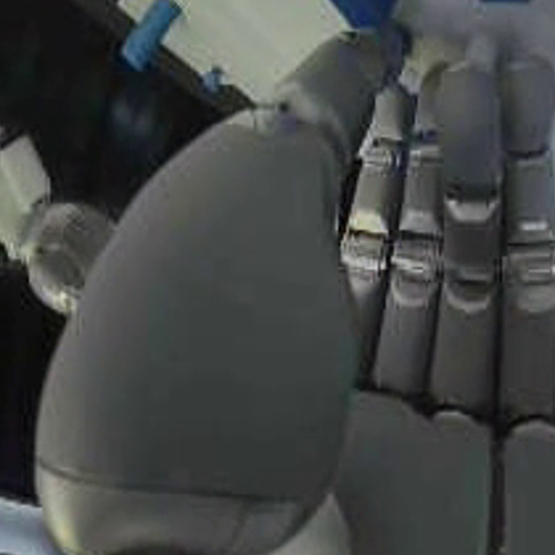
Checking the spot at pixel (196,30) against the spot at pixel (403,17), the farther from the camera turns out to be the spot at pixel (196,30).
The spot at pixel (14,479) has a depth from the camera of 55.6 inches.
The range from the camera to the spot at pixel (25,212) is 10.8 inches.
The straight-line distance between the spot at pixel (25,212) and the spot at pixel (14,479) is 69.4 inches.
